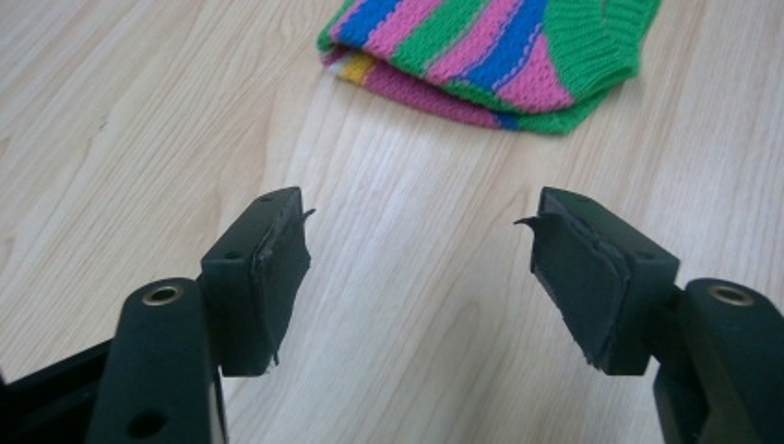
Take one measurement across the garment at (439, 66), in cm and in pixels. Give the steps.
Physical size ≈ 13.6 cm
Edge pixels: (330, 66), (637, 66)
Apparent size = 637 - 330 = 307 px
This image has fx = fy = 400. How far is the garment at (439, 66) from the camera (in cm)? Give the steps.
Depth = focal length · physical size / apparent size = 400 · 13.6 / 307 = 17.7 cm
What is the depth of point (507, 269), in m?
0.149
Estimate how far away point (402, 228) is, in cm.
16.4
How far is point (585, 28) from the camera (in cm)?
16.9
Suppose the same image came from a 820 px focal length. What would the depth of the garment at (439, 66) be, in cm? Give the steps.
Depth = focal length · physical size / apparent size = 820 · 13.6 / 307 = 36.3 cm
